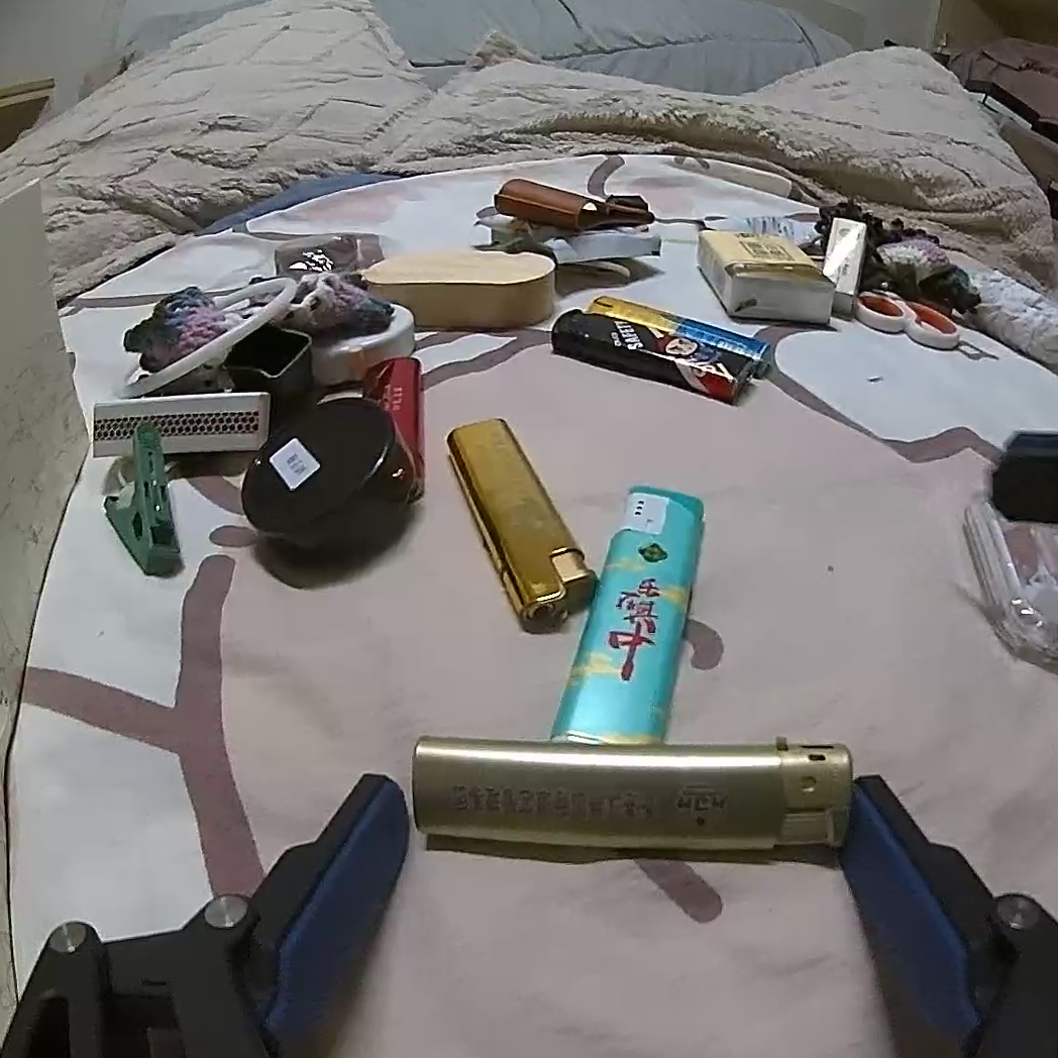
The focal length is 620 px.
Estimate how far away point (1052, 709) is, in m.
0.132
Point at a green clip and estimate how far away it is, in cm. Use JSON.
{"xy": [144, 513], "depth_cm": 13.4}
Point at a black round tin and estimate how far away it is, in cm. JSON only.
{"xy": [321, 478], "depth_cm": 14.4}
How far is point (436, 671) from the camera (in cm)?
13.2
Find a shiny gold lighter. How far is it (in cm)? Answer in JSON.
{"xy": [518, 523], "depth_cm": 15.6}
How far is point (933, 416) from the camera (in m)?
0.222
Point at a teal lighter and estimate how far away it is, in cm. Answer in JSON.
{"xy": [639, 624], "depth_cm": 13.5}
